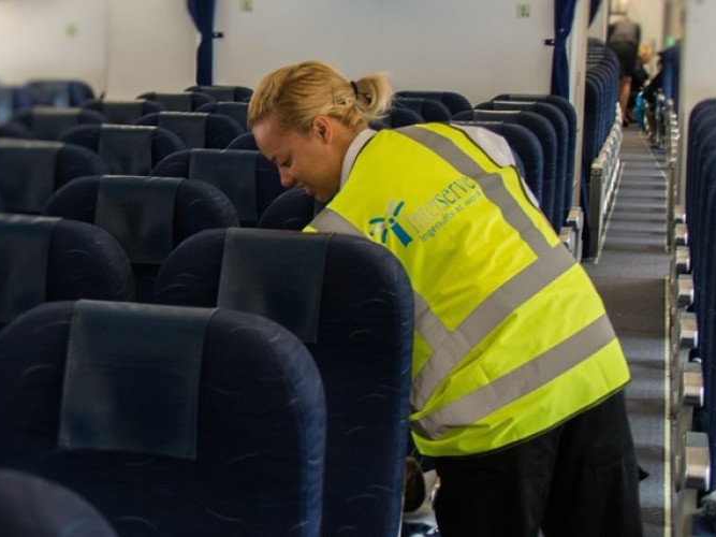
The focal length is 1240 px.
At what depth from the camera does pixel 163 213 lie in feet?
9.13

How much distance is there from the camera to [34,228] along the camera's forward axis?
3.65ft

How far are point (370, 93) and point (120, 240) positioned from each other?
78cm

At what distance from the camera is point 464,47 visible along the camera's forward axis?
31.4 feet

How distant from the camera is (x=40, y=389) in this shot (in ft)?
4.72

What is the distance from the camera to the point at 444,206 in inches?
80.7

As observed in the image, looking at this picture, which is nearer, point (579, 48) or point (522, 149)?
point (522, 149)

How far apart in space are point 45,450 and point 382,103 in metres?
1.09

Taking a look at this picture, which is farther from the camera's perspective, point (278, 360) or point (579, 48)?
point (579, 48)

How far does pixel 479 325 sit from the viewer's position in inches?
81.1

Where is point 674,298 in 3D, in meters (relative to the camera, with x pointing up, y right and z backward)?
(-0.10, 1.11, -4.34)

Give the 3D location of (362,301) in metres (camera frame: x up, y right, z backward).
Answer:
(-0.05, 0.01, -1.97)

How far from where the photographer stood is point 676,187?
21.0 feet

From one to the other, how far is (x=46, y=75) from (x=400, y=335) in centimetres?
117

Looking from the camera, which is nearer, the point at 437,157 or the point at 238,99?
the point at 437,157

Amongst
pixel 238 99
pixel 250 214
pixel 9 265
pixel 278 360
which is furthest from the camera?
pixel 238 99

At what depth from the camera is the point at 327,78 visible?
2244 mm

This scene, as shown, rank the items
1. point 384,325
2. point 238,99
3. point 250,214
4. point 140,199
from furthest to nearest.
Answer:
point 238,99 → point 250,214 → point 140,199 → point 384,325

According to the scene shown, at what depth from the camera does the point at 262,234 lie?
1970 millimetres

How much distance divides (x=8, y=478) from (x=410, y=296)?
1150mm

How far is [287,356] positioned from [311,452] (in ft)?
0.42

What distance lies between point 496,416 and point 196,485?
0.70 m

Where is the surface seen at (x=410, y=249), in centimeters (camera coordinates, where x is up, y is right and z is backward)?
(3, 9, -206)
